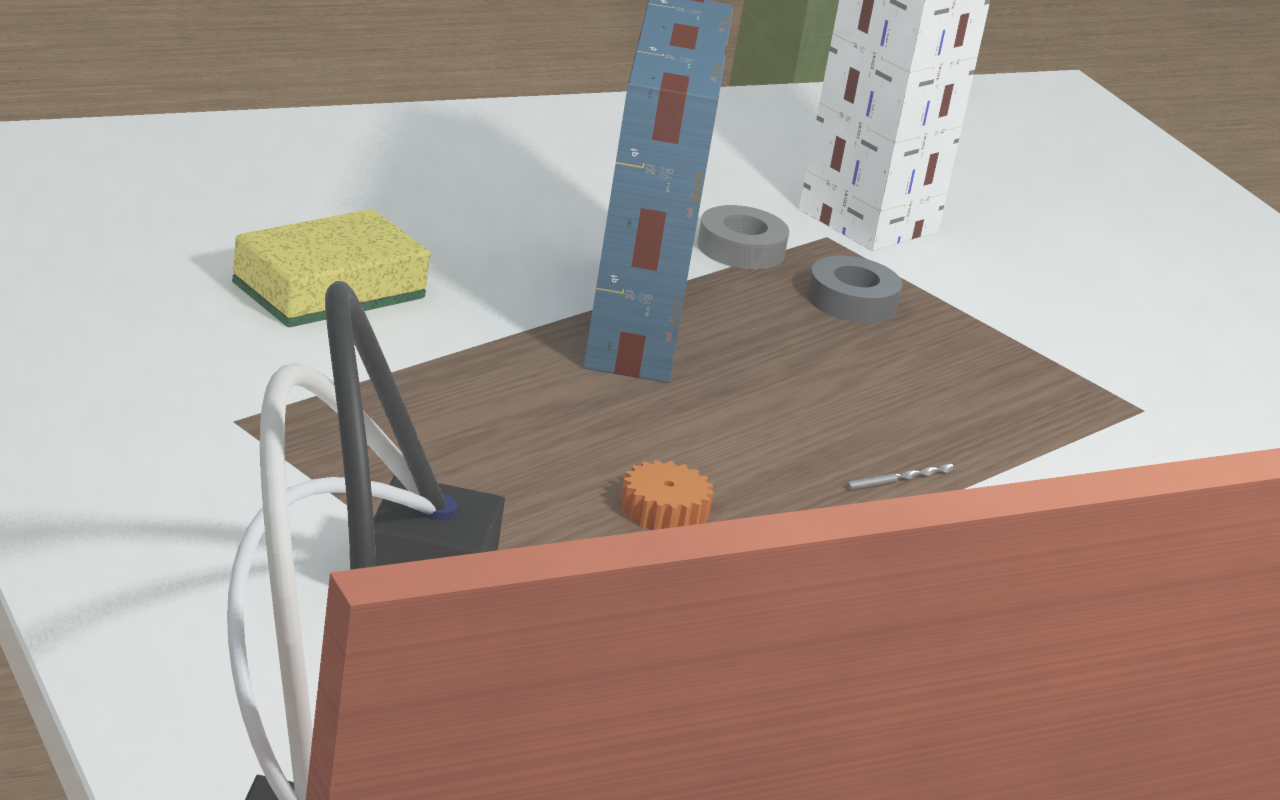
Work out which of the spot at pixel (x=95, y=44) and the box @ (x=657, y=187) is closer to the camera.
[A] the spot at pixel (x=95, y=44)
[B] the box @ (x=657, y=187)
-> B
In terms of distance from the camera, by what margin does the spot at pixel (x=1248, y=359) exceed the spot at pixel (x=717, y=586)?
[A] 0.54m
[B] 0.20m
[C] 0.90m
[D] 0.33m
-> C
Report the point-to-point distance between the box @ (x=657, y=187) and the spot at pixel (x=249, y=237).
[A] 0.51m
[B] 0.27m
-> B
Tell me the distance from the viewpoint to the spot at pixel (x=380, y=285).
[A] 1.06m
[B] 1.69m
-> B
Please identify which of the spot at pixel (x=106, y=693) and the spot at pixel (x=863, y=317) is nearest the camera.
[A] the spot at pixel (x=863, y=317)
[B] the spot at pixel (x=106, y=693)
-> B
